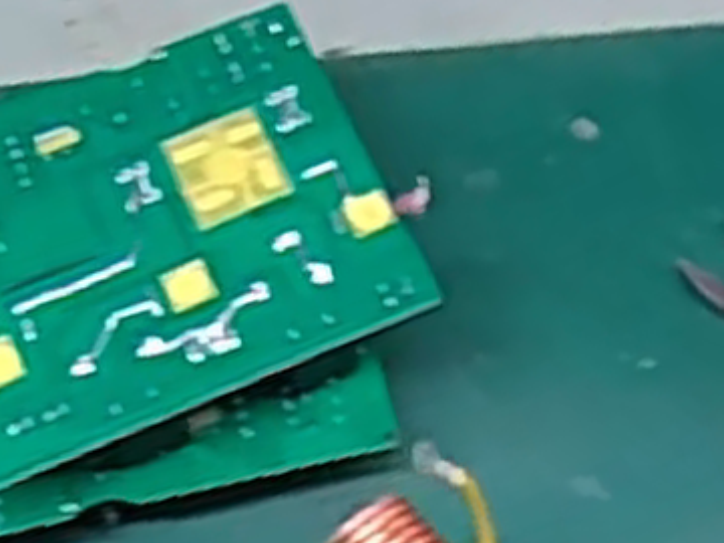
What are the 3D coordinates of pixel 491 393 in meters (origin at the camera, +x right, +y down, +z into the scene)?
(0.038, 0.036, 0.461)

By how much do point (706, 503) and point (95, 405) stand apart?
171 mm

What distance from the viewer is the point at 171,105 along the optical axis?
1.502 ft

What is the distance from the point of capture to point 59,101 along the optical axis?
1.513 ft

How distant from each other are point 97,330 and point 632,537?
15.8 centimetres

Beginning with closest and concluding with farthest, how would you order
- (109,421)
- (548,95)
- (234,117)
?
(109,421) < (234,117) < (548,95)

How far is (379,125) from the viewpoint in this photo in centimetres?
50.2

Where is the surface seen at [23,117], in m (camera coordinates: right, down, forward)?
(-0.098, -0.045, 0.459)

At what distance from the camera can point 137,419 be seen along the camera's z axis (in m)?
0.413

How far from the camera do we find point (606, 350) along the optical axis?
0.465 metres

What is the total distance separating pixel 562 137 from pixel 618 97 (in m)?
0.023

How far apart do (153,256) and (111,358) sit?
0.032m

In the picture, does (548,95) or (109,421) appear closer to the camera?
(109,421)

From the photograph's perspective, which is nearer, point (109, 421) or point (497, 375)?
point (109, 421)

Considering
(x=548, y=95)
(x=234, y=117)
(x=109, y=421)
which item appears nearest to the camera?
(x=109, y=421)

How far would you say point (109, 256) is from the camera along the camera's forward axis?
0.435 meters

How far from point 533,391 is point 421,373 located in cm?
3.4

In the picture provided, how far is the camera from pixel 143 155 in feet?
1.475

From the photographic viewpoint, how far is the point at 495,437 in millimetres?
453

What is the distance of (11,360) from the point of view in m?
0.421

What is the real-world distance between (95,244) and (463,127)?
13.1 cm

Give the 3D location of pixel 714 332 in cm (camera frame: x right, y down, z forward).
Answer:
(10.5, 1.8, 46.0)

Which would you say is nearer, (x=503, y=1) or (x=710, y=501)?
(x=710, y=501)
